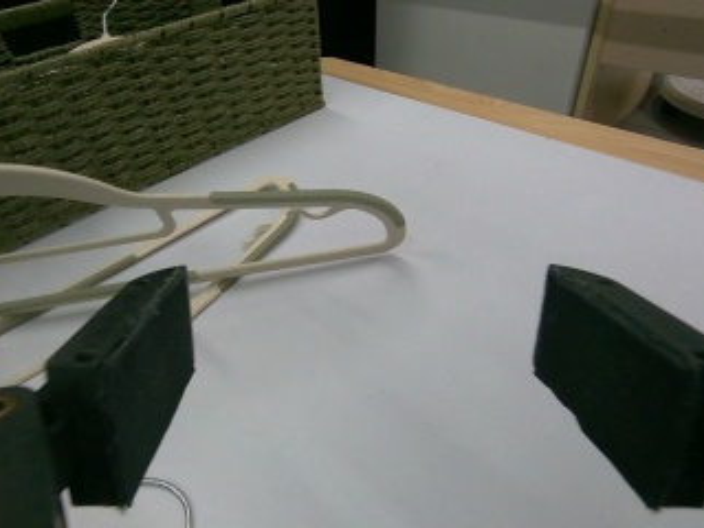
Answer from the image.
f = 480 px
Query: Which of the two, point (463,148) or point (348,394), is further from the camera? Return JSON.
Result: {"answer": "point (463,148)"}
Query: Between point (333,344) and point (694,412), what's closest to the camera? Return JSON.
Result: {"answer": "point (694,412)"}
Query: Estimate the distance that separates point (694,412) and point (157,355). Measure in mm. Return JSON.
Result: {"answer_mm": 80}
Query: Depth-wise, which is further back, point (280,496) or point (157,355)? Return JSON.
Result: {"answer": "point (280,496)"}
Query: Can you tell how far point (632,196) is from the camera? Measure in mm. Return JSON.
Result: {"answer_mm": 357}
